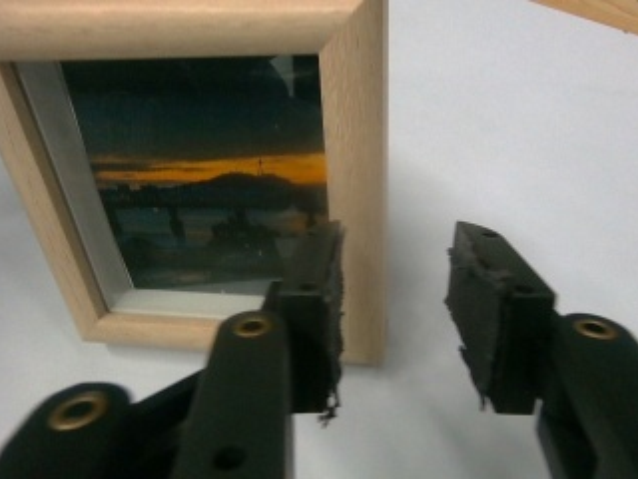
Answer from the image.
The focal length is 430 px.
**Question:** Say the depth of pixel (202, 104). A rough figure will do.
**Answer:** 135 millimeters

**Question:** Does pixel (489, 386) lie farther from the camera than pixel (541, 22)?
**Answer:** no

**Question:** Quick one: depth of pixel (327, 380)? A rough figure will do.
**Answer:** 79 millimeters

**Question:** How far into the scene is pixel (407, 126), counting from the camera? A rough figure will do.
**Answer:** 250 millimeters

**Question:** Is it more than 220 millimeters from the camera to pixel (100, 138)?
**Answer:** no

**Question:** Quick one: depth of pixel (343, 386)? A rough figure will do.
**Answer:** 162 millimeters

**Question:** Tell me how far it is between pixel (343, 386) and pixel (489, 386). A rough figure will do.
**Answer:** 93 millimeters

